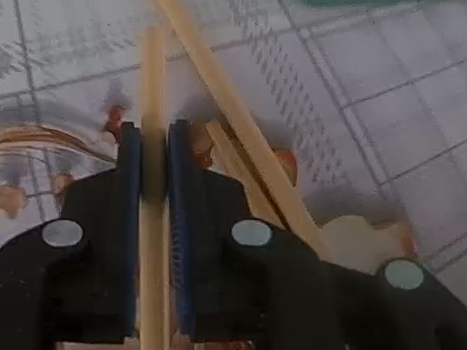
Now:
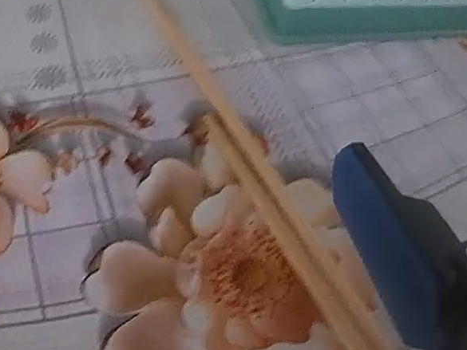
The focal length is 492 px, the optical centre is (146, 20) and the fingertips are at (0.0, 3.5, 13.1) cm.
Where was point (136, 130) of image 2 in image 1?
[108, 146]
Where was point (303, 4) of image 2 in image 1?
out of view
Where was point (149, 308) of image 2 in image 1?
out of view
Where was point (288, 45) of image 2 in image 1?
[319, 7]
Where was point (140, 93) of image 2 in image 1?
[116, 87]
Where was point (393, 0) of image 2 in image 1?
out of view
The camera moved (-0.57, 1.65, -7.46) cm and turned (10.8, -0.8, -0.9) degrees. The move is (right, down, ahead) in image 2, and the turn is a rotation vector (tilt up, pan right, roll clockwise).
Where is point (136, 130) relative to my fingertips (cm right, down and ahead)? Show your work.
Same point in image 1: (108, 146)
Lens distortion: small
With the camera's turn undone = (108, 146) rotated by (-10.8, 0.8, 0.9) degrees = (110, 250)
Disparity in y = 250 - 130 = 120 px
Pixels from centre = 250 - 20 = 230 px
Depth = (focal length * move down - pixels from centre * move ahead) / disparity = (492 * 1.65 - 230 * (-7.46)) / 120 = (811.8 - (-1715.8)) / 120 = 2527.6 / 120 = 21.1 cm
Right of the camera = (x - centre x) * depth / focal length = (136 - 146) * 21.1 / 492 = -0.4 cm
Down from the camera = (y - centre y) * depth / focal length = (130 - 20) * 21.1 / 492 = 4.7 cm
From the fingertips = (right, down, depth) - fingertips = (-0.4, 4.7, 21.1) - (0.0, 3.5, 13.1) = (-0.4, 1.2, 8.0) cm
If I closed now, would that point be between the fingertips? no
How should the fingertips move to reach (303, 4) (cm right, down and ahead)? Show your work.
Same point in image 1: out of view, so can't triangulate
Depth ~ 24.0 cm
Right of the camera ~ 8.0 cm
Down from the camera ~ -0.8 cm
From the fingertips = (right, down, depth) - fingertips = (8.0, -0.8, 24.0) - (0.0, 3.5, 13.1) = (8.0, -4.3, 10.9) cm
If I closed now, would that point be between the fingertips? no
